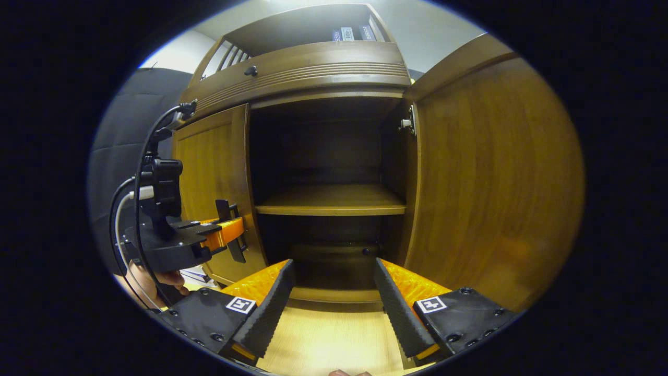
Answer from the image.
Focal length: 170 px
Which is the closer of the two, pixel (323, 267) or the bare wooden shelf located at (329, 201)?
bare wooden shelf located at (329, 201)

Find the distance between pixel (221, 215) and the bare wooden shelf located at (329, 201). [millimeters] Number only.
185

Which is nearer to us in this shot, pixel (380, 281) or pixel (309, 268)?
pixel (380, 281)

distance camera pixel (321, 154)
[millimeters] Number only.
482

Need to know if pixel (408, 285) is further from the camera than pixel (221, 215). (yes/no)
No.

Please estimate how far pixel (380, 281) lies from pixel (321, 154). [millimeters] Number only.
430

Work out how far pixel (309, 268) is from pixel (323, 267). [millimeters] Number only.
37

